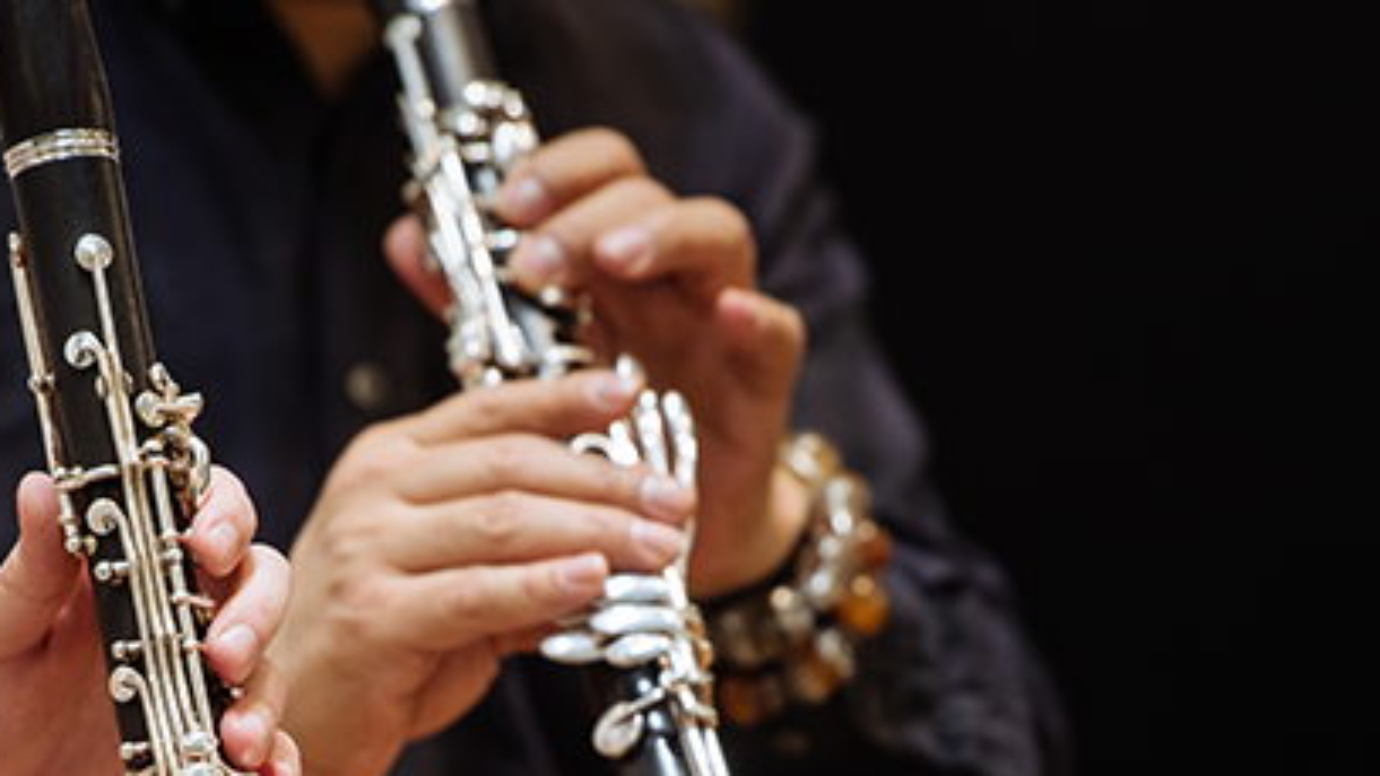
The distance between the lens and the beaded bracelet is 73.6 cm.
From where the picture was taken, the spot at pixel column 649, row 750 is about 54.2 cm away.
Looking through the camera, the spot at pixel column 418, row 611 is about 56.7 cm away.
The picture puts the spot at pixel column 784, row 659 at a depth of 74.5 cm.
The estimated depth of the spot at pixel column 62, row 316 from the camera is 44.6 cm.
